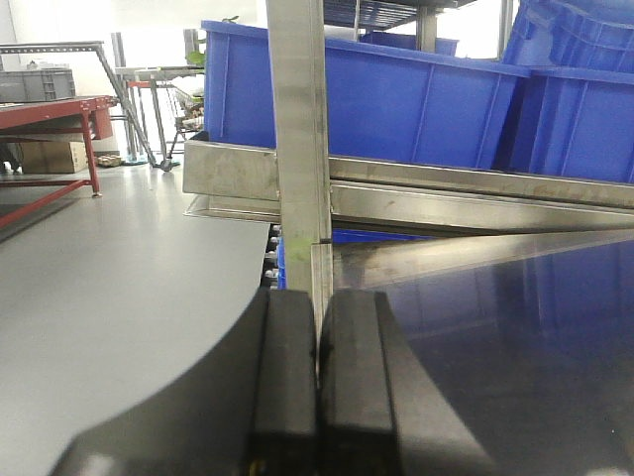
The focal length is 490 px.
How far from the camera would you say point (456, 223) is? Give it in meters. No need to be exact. 0.63 meters
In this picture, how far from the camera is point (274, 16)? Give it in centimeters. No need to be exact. 53 centimeters
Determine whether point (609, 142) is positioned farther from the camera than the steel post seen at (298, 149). yes
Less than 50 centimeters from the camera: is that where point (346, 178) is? no
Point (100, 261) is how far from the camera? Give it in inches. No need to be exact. 93 inches
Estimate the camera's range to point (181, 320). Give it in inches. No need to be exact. 70 inches
